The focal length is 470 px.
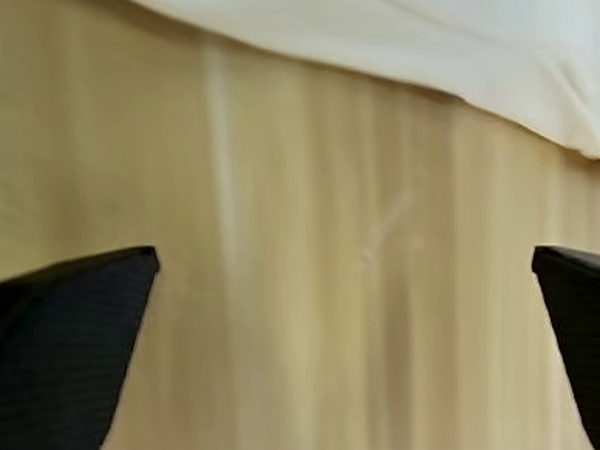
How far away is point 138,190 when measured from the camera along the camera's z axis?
0.12m

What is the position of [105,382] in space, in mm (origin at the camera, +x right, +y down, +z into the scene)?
(-33, 27, 80)

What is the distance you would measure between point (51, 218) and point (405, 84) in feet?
0.39

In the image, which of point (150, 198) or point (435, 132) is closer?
point (150, 198)

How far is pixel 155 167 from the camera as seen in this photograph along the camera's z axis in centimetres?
11.9

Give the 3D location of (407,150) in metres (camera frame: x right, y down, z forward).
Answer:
(0.037, -0.026, 0.161)

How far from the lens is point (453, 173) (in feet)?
0.57

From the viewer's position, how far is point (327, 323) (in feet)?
0.50

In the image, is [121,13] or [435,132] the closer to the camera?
[121,13]

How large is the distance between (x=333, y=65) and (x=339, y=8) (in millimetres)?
16

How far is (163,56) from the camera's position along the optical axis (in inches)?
4.54

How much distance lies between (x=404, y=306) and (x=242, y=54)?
0.339ft

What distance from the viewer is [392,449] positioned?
176mm

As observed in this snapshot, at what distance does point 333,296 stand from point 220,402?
4.7cm

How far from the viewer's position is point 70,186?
0.356 ft

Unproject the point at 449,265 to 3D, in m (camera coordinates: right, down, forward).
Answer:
(0.057, 0.015, 0.179)

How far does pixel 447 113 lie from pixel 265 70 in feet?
0.24

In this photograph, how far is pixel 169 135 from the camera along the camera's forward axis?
4.72 inches

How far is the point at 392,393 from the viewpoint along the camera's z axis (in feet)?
0.57

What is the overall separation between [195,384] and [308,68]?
9.6cm
